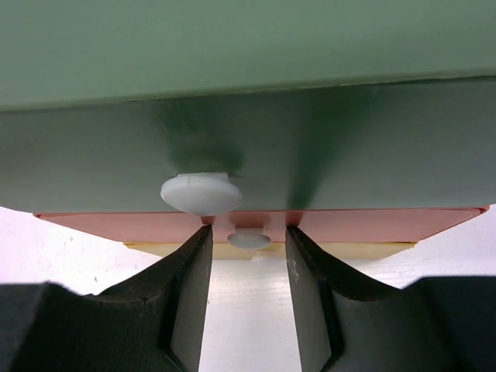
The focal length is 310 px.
Distance of the green drawer at pixel (248, 147) from the gripper fingertips? No need to be exact. Spell it out. eight centimetres
gap between jaw tips and the orange drawer at pixel (116, 225)? No need to be exact. Spell it out. six centimetres
